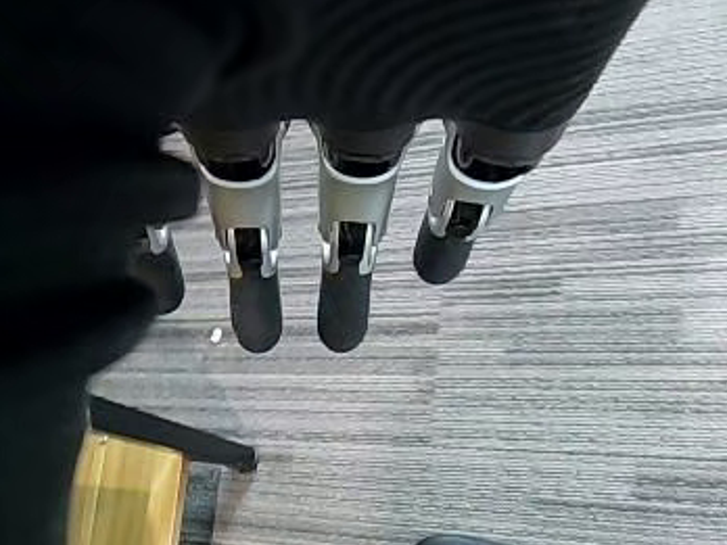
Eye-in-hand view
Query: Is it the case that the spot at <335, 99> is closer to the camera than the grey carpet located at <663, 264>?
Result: yep
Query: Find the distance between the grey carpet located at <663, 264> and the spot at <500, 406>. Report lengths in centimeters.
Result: Estimated: 18 centimeters.
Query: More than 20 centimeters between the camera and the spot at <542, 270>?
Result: yep
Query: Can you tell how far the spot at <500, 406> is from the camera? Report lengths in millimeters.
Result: Close to 575 millimeters.
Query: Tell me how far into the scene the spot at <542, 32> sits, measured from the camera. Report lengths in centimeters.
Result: I'd say 7 centimeters.
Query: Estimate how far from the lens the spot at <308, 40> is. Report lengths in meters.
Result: 0.06 meters from the camera.
